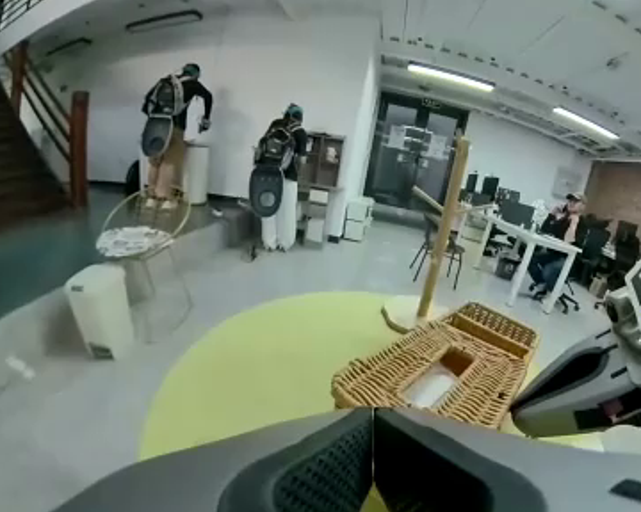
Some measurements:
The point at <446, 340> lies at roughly 0.27 m from the camera.
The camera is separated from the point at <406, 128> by 4.61 m.
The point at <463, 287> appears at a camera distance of 2.53 m.
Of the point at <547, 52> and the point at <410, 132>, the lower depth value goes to the point at <547, 52>.
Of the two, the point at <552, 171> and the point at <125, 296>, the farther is the point at <552, 171>.
